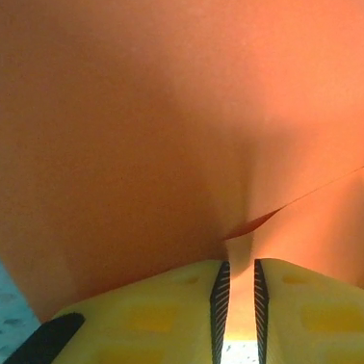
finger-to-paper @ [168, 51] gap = 2 inches.
